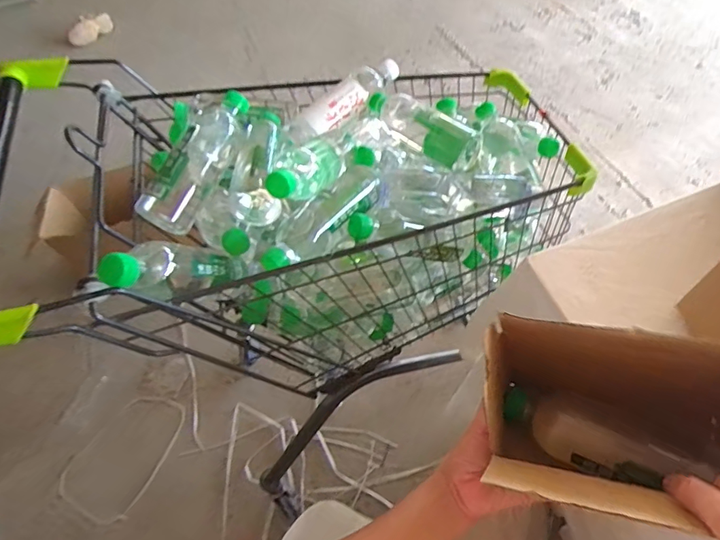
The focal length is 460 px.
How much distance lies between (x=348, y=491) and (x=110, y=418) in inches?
29.91

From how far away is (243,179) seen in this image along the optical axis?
58.4 centimetres

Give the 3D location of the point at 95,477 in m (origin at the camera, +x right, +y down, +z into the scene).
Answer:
(-0.718, 0.568, 1.342)

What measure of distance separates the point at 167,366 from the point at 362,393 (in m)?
0.639

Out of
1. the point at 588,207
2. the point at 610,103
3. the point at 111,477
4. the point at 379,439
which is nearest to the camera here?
the point at 379,439

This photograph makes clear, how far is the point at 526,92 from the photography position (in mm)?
771

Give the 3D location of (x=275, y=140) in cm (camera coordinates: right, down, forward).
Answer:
(-11.3, -17.8, 64.6)

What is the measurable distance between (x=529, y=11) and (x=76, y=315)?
8.744 feet

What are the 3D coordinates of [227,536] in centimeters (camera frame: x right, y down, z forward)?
(-32.0, 65.5, 116.6)

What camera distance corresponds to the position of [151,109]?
77.3cm

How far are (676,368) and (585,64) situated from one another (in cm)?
213.3

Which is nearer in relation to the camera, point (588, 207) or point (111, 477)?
point (111, 477)

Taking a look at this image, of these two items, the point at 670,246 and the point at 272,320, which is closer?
the point at 670,246

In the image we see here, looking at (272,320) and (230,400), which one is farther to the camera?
(230,400)

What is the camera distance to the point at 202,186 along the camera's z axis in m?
0.587

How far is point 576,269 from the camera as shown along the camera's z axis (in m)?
0.558

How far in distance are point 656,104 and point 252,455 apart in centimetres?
201.0

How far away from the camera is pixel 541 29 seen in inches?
89.38

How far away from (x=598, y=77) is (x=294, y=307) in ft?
6.485

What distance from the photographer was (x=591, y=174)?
2.051 feet

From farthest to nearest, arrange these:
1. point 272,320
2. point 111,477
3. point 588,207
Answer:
point 588,207 → point 111,477 → point 272,320

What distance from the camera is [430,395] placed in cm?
126.3

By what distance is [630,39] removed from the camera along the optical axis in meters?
2.102
